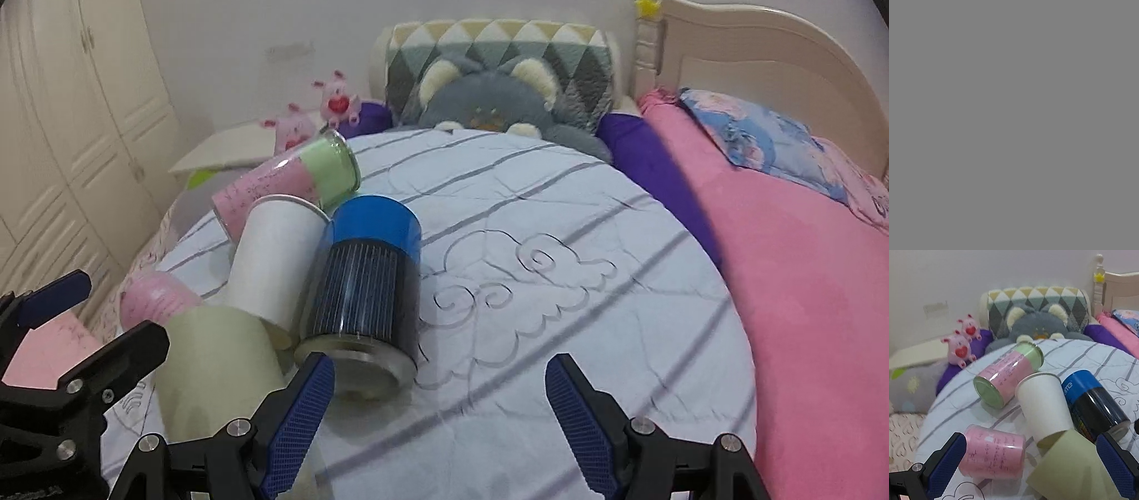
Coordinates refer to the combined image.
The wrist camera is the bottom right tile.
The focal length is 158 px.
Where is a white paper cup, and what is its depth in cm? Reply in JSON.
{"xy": [1045, 404], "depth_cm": 19.4}
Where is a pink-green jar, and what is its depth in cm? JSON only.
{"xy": [1008, 376], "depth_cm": 24.2}
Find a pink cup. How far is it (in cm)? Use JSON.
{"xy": [993, 454], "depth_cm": 14.5}
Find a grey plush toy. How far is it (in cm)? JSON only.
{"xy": [1036, 327], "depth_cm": 83.5}
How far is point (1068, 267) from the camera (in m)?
0.863
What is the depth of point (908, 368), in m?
0.900
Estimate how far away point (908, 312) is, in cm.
96.1
